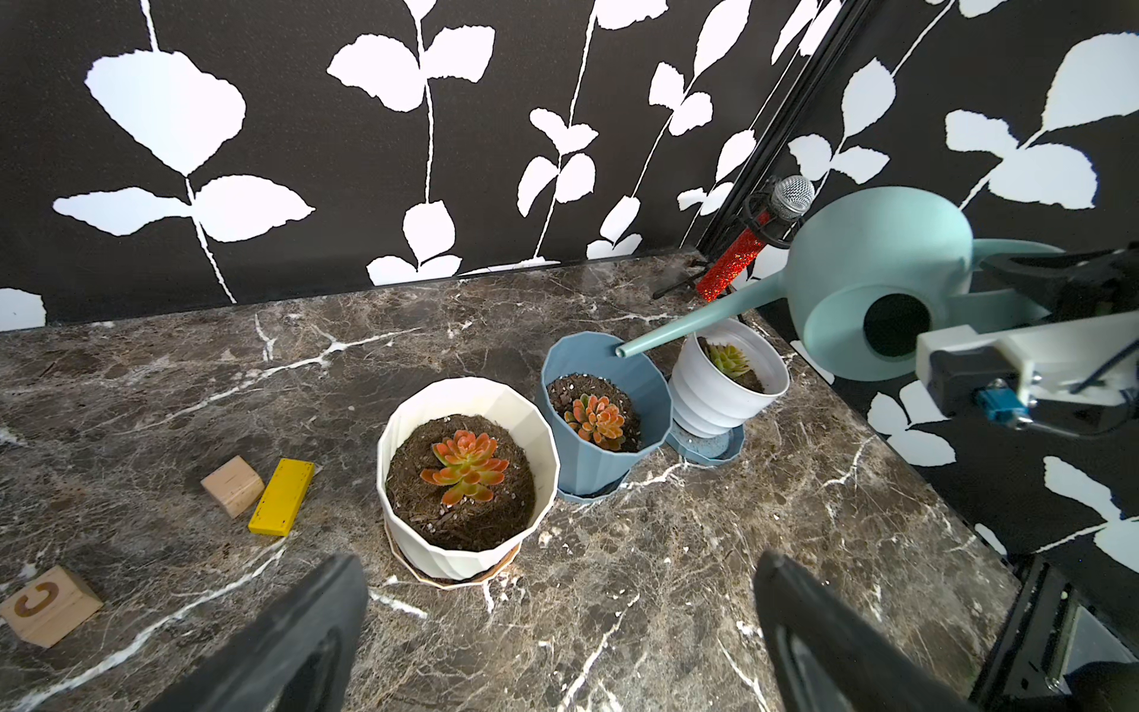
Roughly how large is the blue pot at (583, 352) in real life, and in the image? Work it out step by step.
Actual span ≈ 14.4 cm
Opposite edges: (586, 331), (623, 475)
Span in pixels = √((623 - 586)² + (475 - 331)²) = 149 px
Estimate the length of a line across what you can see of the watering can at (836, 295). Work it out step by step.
Actual span ≈ 15.0 cm
Opposite edges: (806, 222), (872, 380)
Span in pixels = √((872 - 806)² + (380 - 222)²) = 171 px
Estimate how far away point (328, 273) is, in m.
0.53
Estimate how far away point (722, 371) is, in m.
0.51
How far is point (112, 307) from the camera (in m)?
0.43
